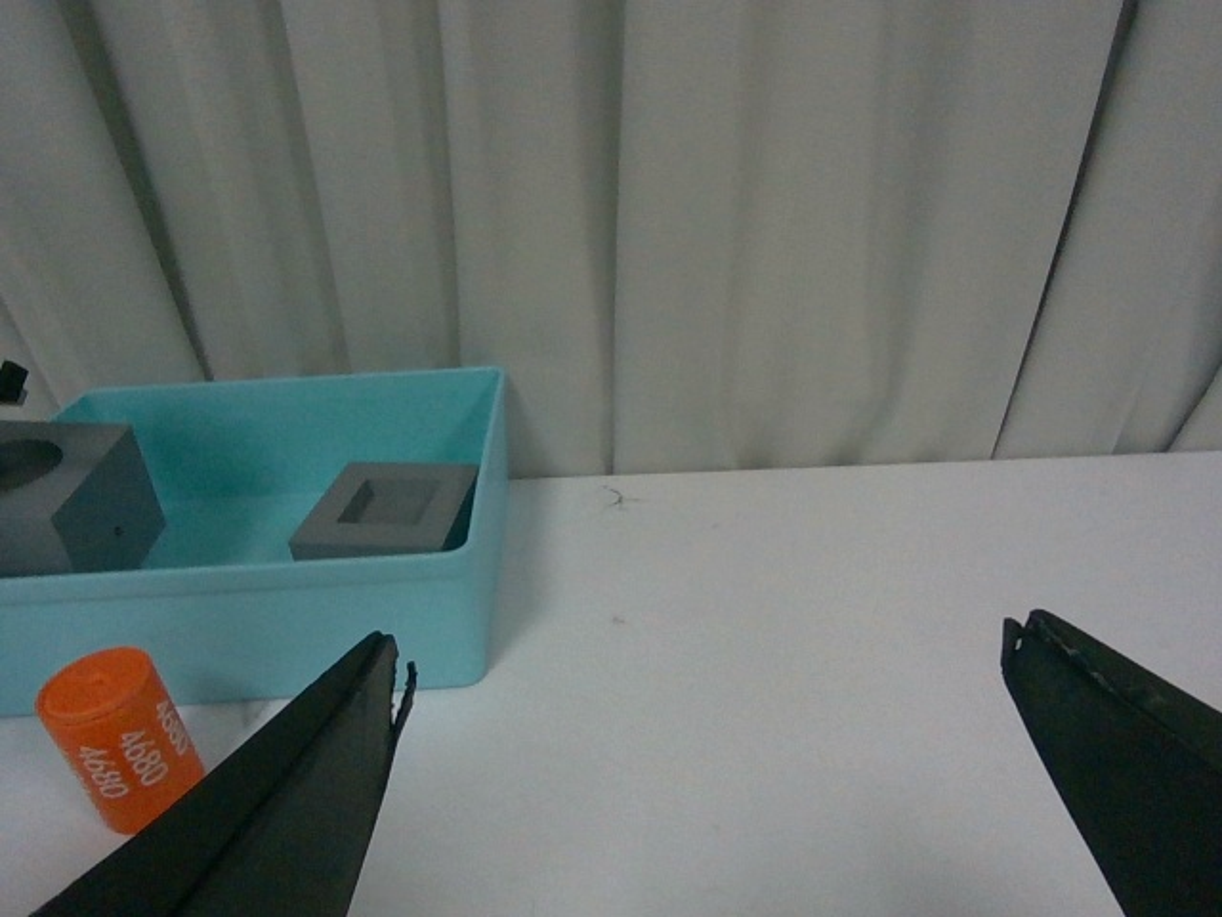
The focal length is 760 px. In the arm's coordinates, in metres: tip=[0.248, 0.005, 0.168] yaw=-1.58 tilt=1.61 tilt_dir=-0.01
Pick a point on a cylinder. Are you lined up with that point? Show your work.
Cylinder: at (107, 711)
Where the gripper would land if lowered vertically: below the picture
Offset right in the picture ≈ -0.230 m
Offset up in the picture ≈ 0.159 m
Picture right, in the arm's axes = (cos(yaw), sin(yaw)) = (cos(-1.58), sin(-1.58)) = (-0.009, -1.000)
Picture up, in the arm's axes = (-sin(yaw), cos(yaw)) = (1.000, -0.009)
Move = offset right × picture right + offset up × picture up = -0.230 × (-0.009, -1.000) + 0.159 × (1.000, -0.009) = (0.161, 0.229) m
New position = tip + move = (0.248, 0.005) + (0.161, 0.229) = (0.409, 0.234) m
Length of the move = √(0.161² + 0.229²) = 0.280 m
Lined up (within 0.02 m)? 0.280 ≥ 0.02, so no
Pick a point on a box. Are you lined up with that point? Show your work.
Box: at (239, 621)
Where the gripper would land if lowered vertically: below the picture
Offset right in the picture ≈ -0.208 m
Offset up in the picture ≈ 0.231 m
Picture right, in the arm's axes = (cos(yaw), sin(yaw)) = (cos(-1.58), sin(-1.58)) = (-0.009, -1.000)
Picture up, in the arm's axes = (-sin(yaw), cos(yaw)) = (1.000, -0.009)
Move = offset right × picture right + offset up × picture up = -0.208 × (-0.009, -1.000) + 0.231 × (1.000, -0.009) = (0.233, 0.206) m
New position = tip + move = (0.248, 0.005) + (0.233, 0.206) = (0.481, 0.211) m
Length of the move = √(0.233² + 0.206²) = 0.311 m
Lined up (within 0.02 m)? 0.311 ≥ 0.02, so no
